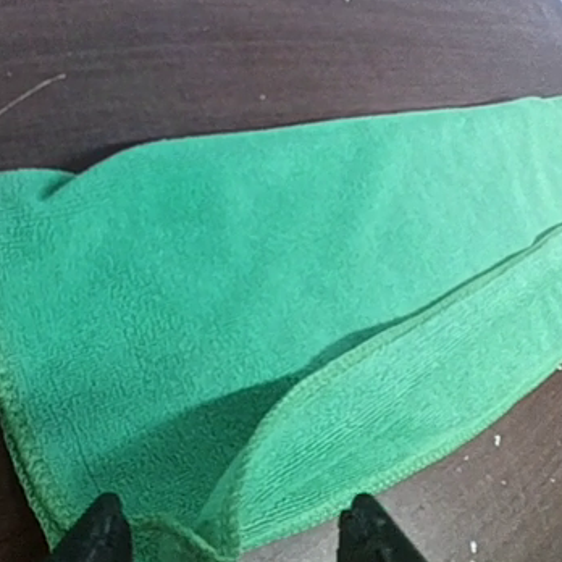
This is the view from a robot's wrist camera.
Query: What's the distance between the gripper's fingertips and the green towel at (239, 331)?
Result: 0.083 meters.
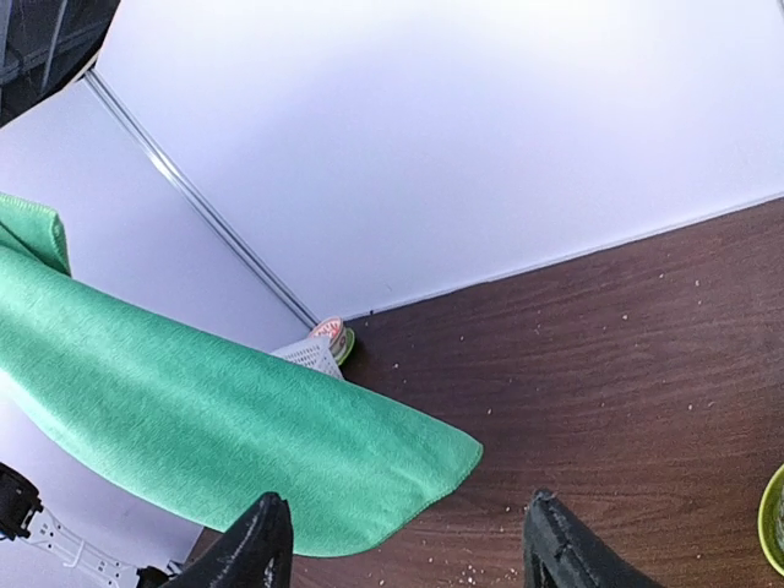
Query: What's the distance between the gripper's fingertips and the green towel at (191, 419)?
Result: 0.089 meters.
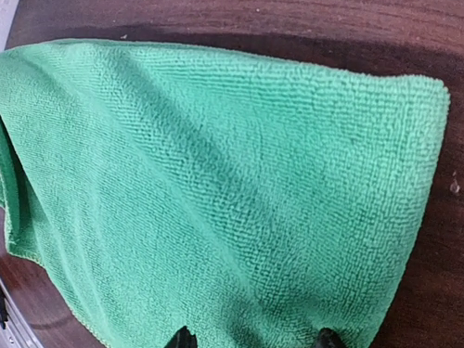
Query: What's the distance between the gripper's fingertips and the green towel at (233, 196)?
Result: 0.049 meters.
